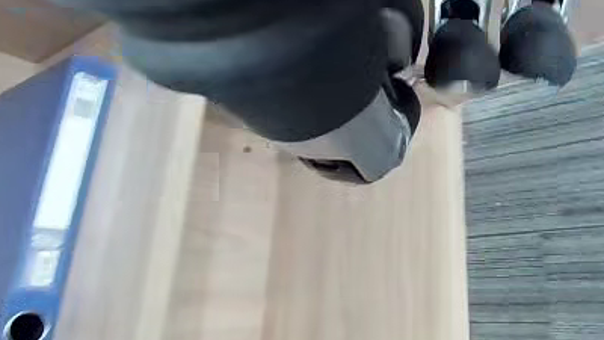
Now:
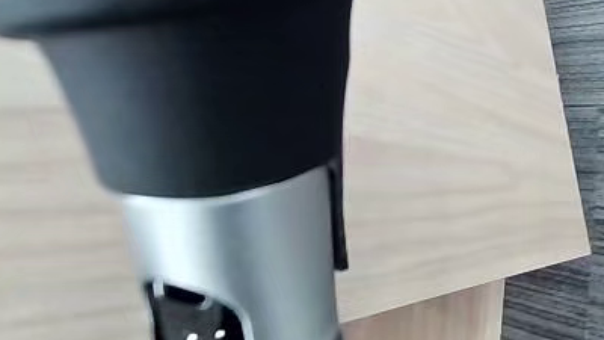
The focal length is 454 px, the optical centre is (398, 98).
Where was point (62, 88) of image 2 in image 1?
moved
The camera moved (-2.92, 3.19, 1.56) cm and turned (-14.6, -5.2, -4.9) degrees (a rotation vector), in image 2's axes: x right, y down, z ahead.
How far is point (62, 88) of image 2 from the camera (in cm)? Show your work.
Same point in image 1: it moved, so can't triangulate
Depth ≈ 6.0 cm
